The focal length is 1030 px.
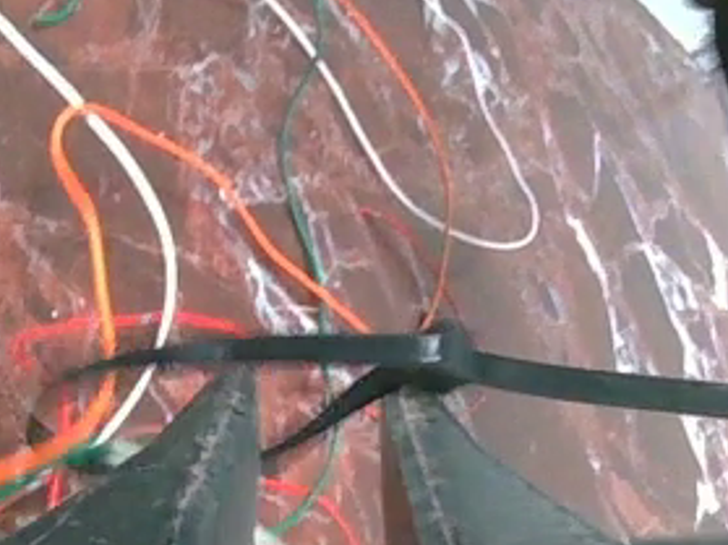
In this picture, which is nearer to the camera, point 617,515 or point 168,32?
point 168,32

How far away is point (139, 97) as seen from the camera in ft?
0.962

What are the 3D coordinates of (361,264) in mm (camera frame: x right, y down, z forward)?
(-1, -3, 347)

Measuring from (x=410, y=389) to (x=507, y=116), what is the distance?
375mm

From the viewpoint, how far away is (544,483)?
382 millimetres

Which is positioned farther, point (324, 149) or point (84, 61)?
point (324, 149)

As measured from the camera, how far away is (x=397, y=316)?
0.351 meters

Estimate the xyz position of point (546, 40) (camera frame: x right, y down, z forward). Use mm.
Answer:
(101, -129, 574)

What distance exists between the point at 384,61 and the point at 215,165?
0.440 ft

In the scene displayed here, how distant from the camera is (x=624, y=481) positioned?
1.422ft

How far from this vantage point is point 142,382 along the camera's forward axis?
0.825ft

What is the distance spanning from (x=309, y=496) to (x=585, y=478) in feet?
0.535

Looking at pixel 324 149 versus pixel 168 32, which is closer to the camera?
pixel 168 32

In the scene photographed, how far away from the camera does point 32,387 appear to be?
8.95 inches

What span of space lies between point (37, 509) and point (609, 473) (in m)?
0.272

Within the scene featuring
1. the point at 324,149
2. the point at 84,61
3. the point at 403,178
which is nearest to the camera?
the point at 84,61

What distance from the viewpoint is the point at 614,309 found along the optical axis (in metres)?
0.499

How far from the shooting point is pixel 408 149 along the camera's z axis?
1.327ft

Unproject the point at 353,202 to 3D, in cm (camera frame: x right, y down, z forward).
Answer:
(-0.4, -2.5, 35.9)

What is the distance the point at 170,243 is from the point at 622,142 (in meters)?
0.387

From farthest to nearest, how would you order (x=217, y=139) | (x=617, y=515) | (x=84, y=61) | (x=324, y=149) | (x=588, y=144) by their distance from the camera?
1. (x=588, y=144)
2. (x=617, y=515)
3. (x=324, y=149)
4. (x=217, y=139)
5. (x=84, y=61)

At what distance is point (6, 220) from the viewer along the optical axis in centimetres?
24.0

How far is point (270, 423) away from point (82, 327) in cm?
6.3
